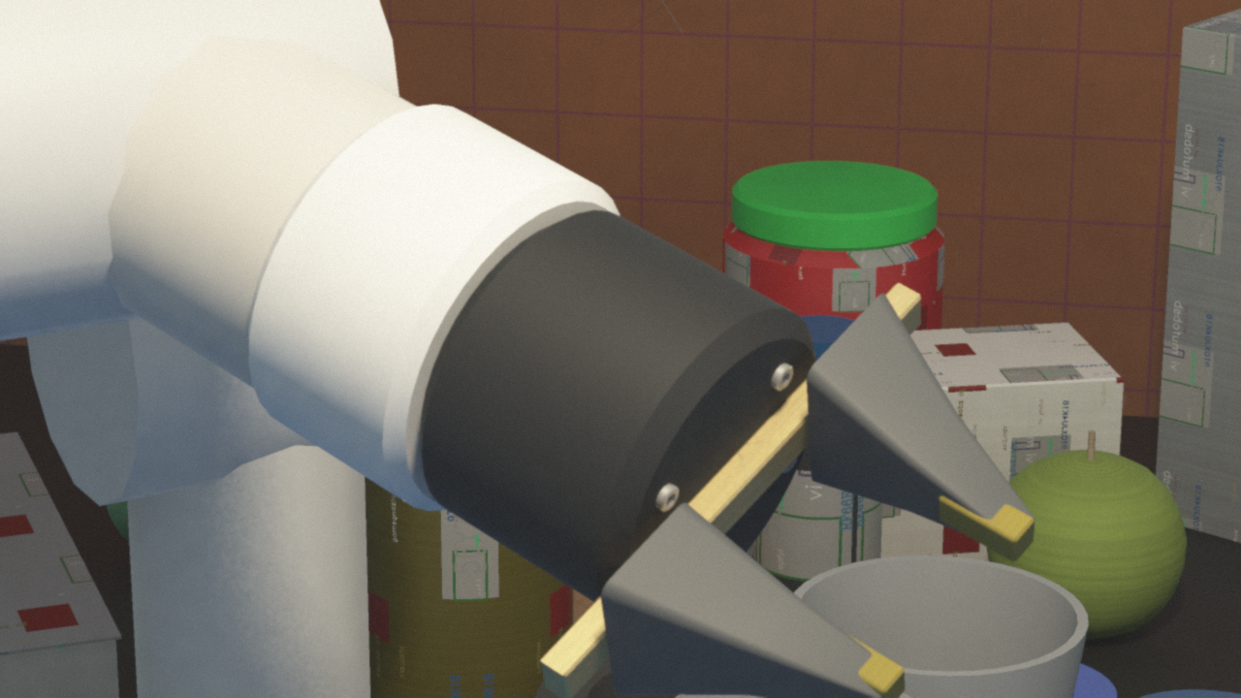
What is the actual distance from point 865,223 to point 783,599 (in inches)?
25.19

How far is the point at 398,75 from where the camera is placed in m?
1.421

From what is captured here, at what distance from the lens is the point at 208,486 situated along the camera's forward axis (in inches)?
31.95

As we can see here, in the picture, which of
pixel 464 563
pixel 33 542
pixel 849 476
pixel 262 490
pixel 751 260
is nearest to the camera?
pixel 849 476

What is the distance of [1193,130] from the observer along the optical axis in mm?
1136

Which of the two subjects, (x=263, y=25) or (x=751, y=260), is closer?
(x=263, y=25)

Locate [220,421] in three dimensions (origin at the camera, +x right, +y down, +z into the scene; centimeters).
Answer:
(-10.1, 1.8, 79.0)

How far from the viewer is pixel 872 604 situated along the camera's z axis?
0.918 m

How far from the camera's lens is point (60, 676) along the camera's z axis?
101.5cm

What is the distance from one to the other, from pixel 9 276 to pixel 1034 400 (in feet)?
1.915

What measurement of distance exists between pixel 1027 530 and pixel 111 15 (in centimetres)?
20.4

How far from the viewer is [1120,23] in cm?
135.3

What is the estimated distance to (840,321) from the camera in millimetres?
1073

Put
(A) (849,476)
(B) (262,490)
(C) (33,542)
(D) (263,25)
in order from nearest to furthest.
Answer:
1. (A) (849,476)
2. (D) (263,25)
3. (B) (262,490)
4. (C) (33,542)

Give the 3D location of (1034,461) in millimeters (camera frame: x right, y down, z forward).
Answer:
(144, 39, 1086)

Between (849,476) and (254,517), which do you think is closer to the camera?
(849,476)

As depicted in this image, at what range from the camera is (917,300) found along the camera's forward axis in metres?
0.593

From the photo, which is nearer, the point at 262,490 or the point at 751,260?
the point at 262,490

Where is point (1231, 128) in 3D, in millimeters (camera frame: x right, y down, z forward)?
(220, -80, 1125)

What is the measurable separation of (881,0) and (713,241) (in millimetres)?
136

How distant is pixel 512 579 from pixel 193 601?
0.178 meters

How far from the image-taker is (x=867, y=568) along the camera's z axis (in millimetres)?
915

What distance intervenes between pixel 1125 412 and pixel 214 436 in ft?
2.297
